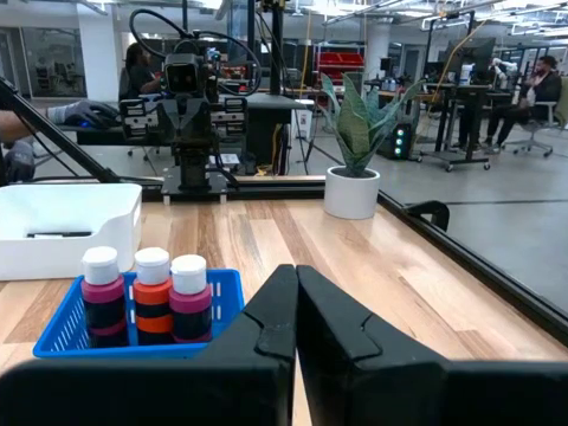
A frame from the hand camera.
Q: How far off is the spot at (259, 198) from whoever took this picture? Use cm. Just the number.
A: 77.6
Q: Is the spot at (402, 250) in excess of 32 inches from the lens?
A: No.
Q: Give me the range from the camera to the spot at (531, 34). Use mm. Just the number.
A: 4397
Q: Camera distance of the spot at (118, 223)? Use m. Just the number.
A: 0.441
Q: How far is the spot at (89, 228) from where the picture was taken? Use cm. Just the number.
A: 55.8
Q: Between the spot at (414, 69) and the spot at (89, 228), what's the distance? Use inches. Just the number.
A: 174.7
